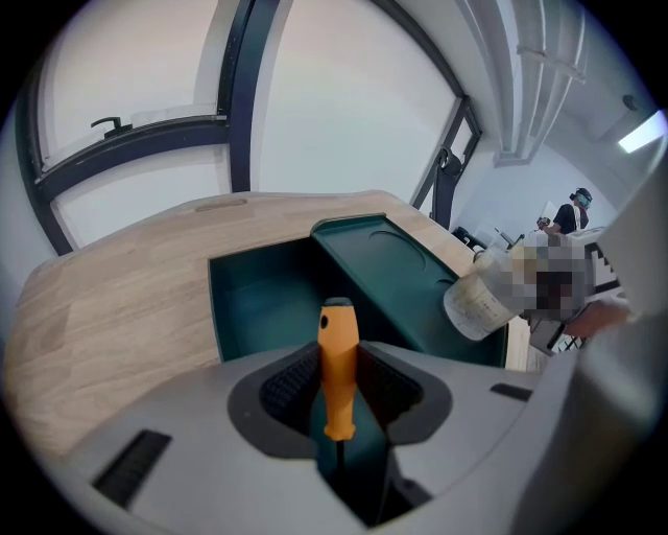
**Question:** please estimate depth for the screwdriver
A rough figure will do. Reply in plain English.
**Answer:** Looks like 10 cm.

